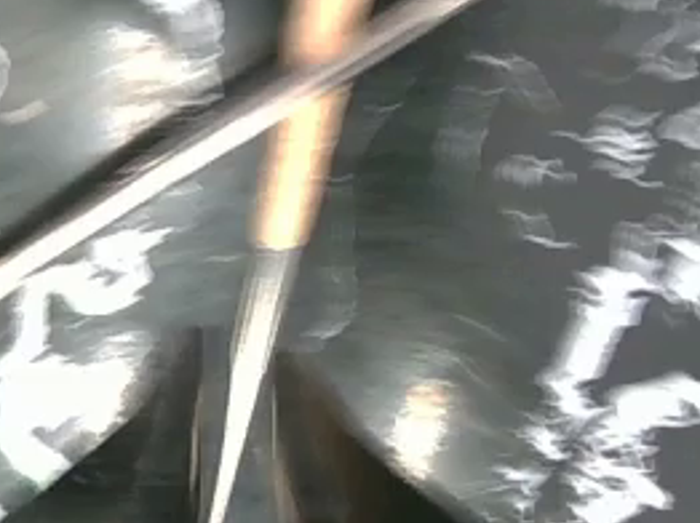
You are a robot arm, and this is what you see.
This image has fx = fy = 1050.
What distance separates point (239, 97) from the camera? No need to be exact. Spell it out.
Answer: nineteen centimetres
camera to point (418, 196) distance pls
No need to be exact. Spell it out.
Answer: twenty-one centimetres
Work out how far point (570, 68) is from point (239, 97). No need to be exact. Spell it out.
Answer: six centimetres
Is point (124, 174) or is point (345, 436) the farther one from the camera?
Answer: point (124, 174)
